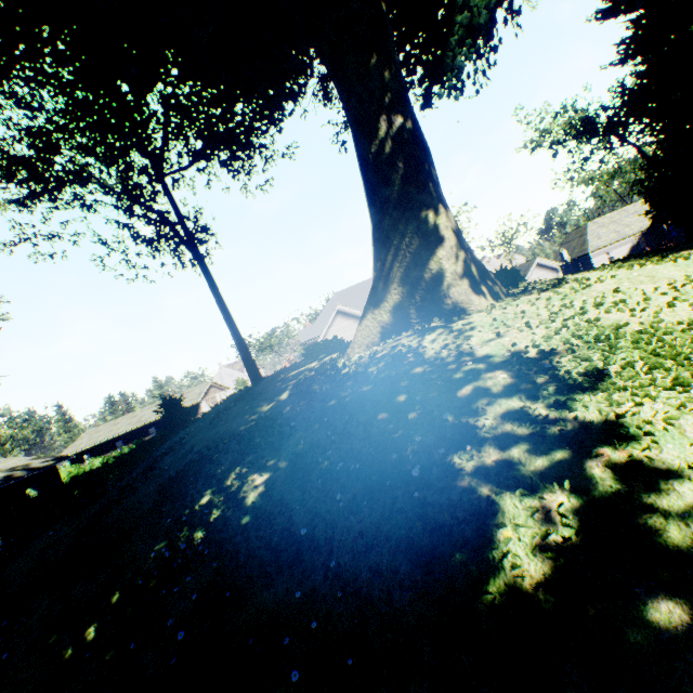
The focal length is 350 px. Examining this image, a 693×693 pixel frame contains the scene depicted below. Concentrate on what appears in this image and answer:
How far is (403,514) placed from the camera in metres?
4.17

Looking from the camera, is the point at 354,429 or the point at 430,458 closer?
the point at 430,458

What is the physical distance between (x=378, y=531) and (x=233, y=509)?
121 inches

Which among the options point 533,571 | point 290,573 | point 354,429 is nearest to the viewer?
point 533,571

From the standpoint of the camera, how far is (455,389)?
5477 millimetres

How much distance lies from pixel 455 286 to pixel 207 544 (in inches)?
282

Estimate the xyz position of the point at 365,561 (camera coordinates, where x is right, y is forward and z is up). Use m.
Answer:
(0.21, 3.92, -2.43)

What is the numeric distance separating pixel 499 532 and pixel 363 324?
6.19 metres

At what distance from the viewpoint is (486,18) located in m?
11.5

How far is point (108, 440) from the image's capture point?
48188 mm

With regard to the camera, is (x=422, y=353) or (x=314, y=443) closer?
(x=314, y=443)

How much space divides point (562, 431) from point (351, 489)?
2.86 metres

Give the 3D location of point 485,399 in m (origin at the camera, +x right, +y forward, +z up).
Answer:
(2.02, 5.03, -0.76)

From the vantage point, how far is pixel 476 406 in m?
4.85

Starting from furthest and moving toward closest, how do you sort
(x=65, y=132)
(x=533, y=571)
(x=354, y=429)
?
(x=65, y=132)
(x=354, y=429)
(x=533, y=571)

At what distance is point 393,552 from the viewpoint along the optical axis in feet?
12.6

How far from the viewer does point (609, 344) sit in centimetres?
488

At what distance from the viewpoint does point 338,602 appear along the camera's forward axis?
3.69 meters

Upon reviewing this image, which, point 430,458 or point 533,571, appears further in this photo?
point 430,458

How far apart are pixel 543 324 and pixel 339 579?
528 centimetres

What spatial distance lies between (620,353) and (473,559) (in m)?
3.44

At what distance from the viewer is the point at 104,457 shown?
112 feet

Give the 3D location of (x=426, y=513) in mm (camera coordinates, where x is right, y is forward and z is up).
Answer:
(923, 4020, -1941)
